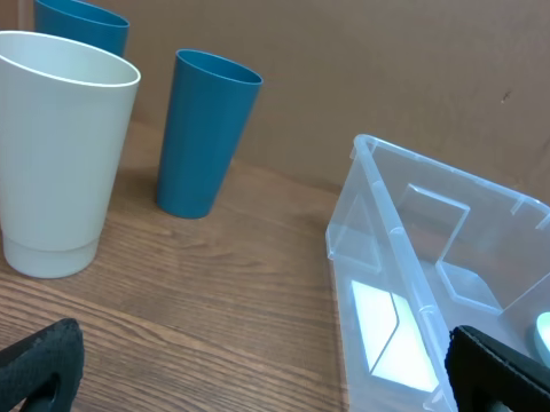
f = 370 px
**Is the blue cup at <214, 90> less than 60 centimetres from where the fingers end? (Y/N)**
Y.

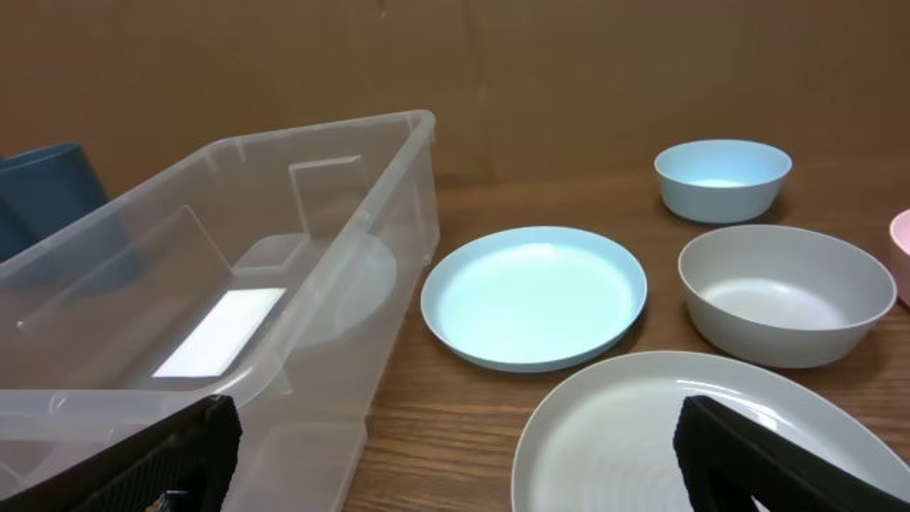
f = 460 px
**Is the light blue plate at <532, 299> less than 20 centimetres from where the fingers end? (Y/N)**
N.

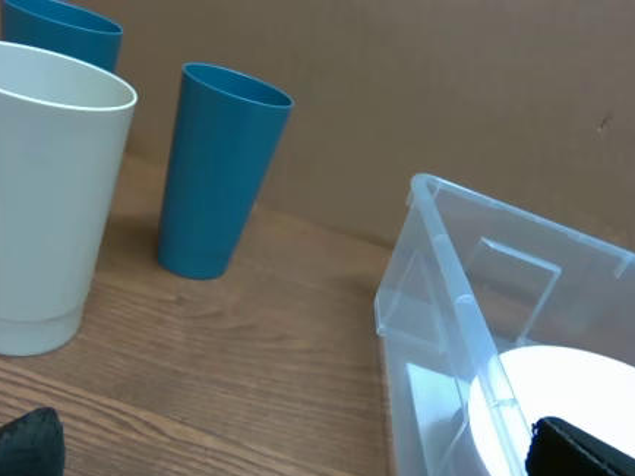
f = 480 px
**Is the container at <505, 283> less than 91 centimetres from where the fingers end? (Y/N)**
Y.

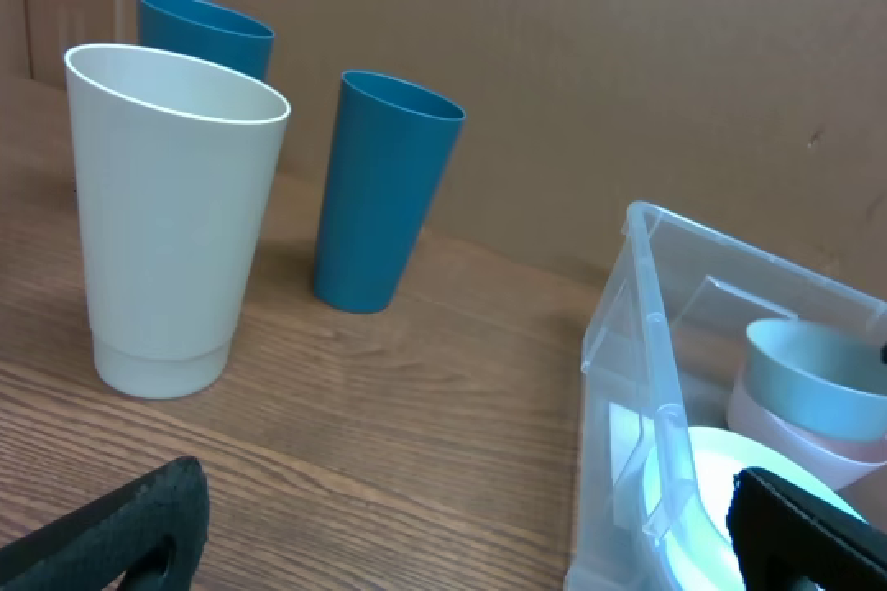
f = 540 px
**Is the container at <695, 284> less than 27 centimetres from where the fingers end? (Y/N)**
N.

